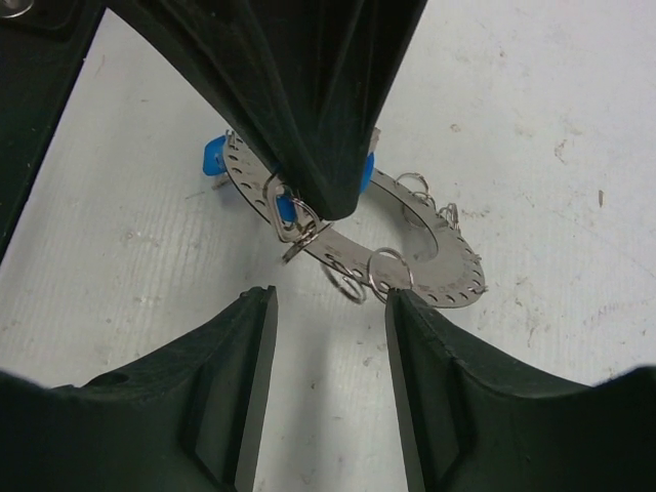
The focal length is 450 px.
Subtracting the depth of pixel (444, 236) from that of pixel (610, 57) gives three inches.
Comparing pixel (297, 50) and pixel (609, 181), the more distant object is pixel (609, 181).
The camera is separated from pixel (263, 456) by nine inches.
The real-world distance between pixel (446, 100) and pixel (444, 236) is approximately four inches.
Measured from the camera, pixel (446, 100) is twelve inches away.
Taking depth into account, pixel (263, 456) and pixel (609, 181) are eleven inches apart.
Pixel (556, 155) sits twelve inches from the camera.
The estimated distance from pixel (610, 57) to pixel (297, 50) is thirteen inches.
